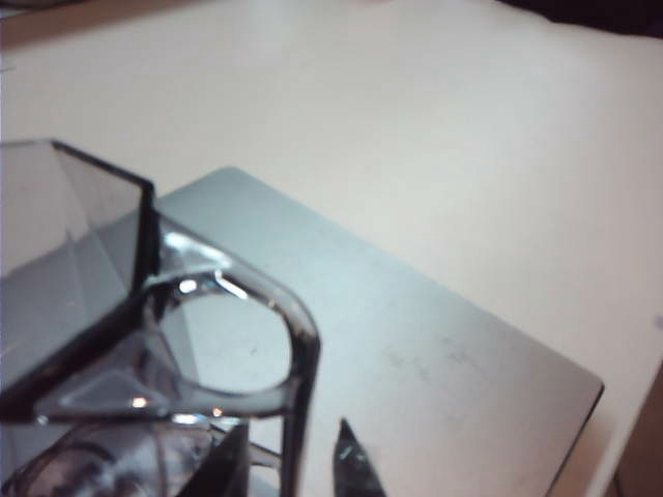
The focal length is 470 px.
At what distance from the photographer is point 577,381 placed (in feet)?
0.600

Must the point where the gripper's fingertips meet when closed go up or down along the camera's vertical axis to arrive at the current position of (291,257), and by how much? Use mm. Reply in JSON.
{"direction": "up", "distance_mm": 34}

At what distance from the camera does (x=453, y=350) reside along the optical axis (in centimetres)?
19.2

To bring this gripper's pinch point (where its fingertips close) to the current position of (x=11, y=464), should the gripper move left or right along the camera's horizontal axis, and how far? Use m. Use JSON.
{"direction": "left", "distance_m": 0.097}

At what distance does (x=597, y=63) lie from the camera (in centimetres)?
49.2

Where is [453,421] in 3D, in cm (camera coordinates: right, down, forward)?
(4.0, 6.2, 16.9)

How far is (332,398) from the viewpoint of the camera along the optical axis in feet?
0.572

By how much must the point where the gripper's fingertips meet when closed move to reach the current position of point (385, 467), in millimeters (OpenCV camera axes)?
(24, 34, 61)

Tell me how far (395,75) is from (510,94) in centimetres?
10.8

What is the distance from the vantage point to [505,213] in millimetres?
295

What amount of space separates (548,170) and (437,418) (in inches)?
9.13

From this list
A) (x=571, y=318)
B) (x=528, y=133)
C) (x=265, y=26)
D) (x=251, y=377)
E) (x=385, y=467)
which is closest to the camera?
(x=385, y=467)

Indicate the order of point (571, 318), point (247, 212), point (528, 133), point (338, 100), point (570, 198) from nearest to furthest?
point (571, 318) < point (247, 212) < point (570, 198) < point (528, 133) < point (338, 100)

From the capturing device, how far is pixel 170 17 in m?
0.565

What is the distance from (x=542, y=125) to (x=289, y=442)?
0.334 meters

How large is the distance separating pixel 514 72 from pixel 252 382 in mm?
419

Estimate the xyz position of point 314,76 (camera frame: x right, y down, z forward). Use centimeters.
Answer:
(-2.5, -16.5, 44.8)

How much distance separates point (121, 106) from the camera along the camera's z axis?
39.2 centimetres

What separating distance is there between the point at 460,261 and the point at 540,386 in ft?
0.308

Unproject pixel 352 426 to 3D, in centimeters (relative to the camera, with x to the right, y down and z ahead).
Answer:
(0.4, 6.2, 16.7)

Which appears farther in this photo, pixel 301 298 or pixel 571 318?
pixel 571 318

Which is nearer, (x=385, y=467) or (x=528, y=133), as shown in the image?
(x=385, y=467)

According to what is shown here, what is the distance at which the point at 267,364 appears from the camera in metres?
0.184

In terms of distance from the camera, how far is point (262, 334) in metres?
0.195

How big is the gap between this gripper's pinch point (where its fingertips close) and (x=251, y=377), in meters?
0.089

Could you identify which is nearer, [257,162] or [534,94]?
[257,162]

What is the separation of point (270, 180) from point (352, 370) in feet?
0.560
